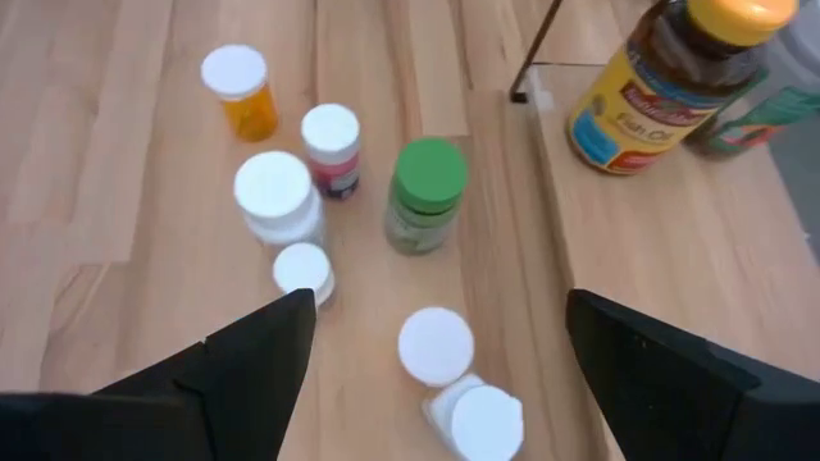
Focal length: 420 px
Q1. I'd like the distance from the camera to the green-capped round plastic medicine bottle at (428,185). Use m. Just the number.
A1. 0.247

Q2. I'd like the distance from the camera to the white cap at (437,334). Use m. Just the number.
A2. 0.244

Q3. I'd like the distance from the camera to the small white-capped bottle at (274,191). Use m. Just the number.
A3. 0.237

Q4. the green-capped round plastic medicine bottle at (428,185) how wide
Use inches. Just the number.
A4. 1.7

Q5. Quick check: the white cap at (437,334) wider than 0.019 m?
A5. yep

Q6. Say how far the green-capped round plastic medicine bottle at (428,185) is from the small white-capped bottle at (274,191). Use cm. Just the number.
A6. 8.9

